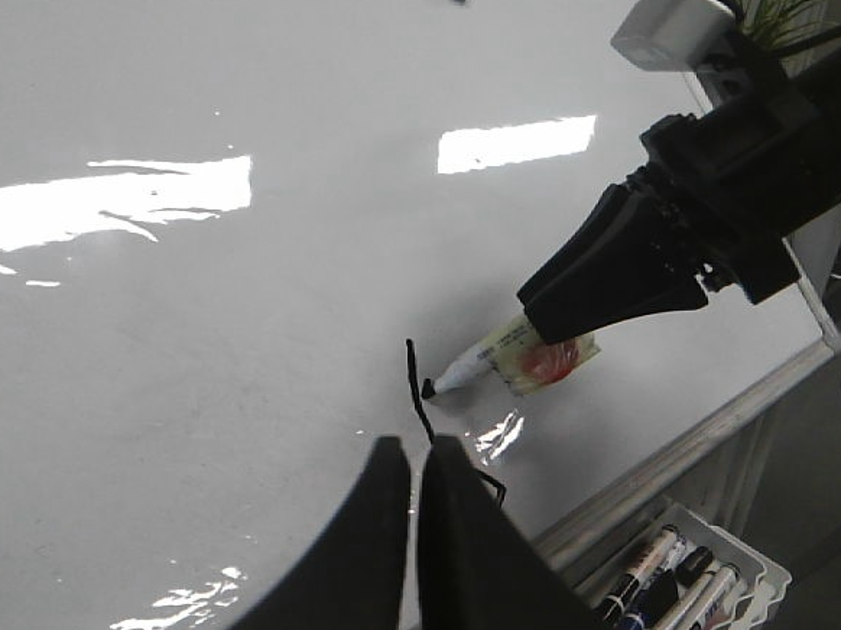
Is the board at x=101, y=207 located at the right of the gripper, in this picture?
no
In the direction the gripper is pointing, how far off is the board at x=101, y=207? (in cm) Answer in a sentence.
Along where the gripper points, the separation between its tips and the board at x=101, y=207 is 17.3 cm.
